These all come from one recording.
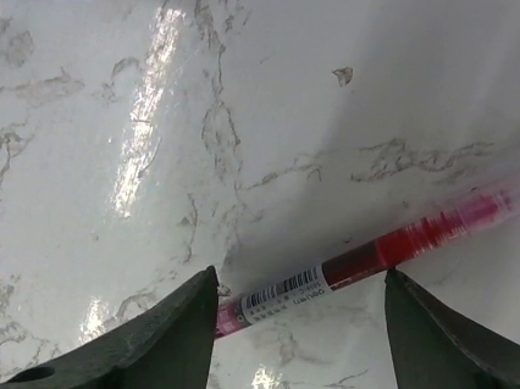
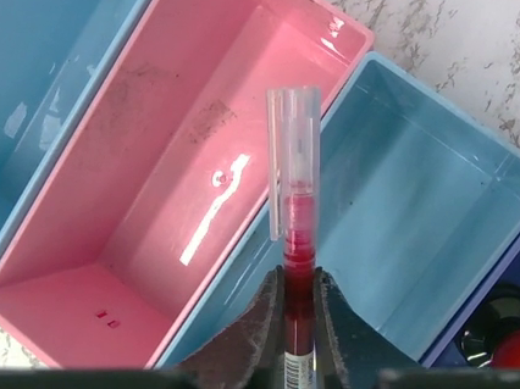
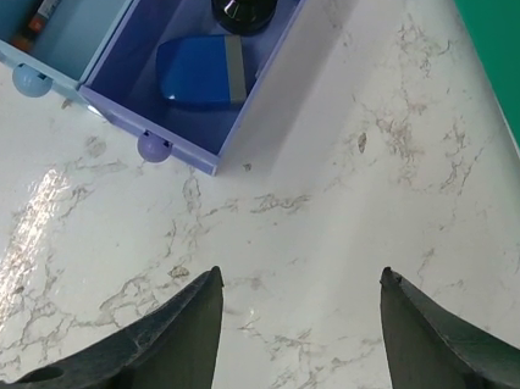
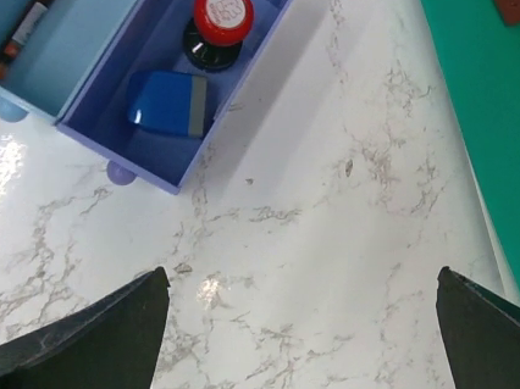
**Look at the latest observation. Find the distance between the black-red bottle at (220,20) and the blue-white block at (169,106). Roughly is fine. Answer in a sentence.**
From the black-red bottle at (220,20) to the blue-white block at (169,106) it is 7 centimetres.

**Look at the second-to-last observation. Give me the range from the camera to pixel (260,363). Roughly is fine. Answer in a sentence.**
From the lens, pixel (260,363) is about 31 centimetres away.

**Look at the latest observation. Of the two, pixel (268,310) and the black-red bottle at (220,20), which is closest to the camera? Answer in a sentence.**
Comparing how far pixel (268,310) and the black-red bottle at (220,20) are from the camera, the nearer is the black-red bottle at (220,20).

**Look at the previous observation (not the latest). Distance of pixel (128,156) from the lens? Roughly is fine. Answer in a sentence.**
Pixel (128,156) is at a depth of 32 centimetres.

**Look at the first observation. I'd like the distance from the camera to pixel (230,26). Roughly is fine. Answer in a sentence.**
From the lens, pixel (230,26) is about 13 centimetres away.

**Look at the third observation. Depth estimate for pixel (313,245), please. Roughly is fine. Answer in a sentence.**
Pixel (313,245) lies at roughly 32 centimetres from the camera.

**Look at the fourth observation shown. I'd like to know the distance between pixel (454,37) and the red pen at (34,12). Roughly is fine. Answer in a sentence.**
The distance from pixel (454,37) to the red pen at (34,12) is 30 centimetres.

